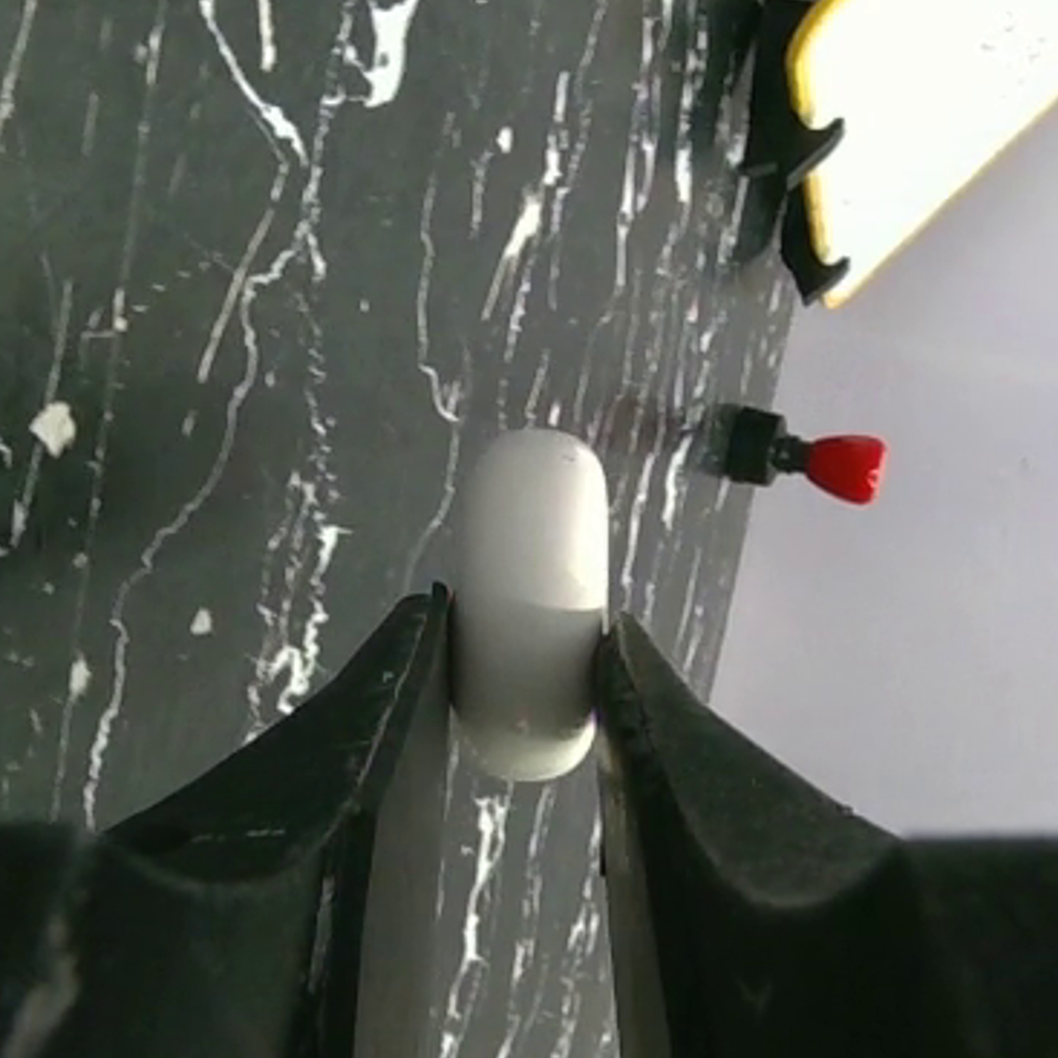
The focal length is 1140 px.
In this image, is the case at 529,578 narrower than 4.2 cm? Yes
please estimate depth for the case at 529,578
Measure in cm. Around 14 cm
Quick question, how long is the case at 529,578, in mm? Around 44 mm
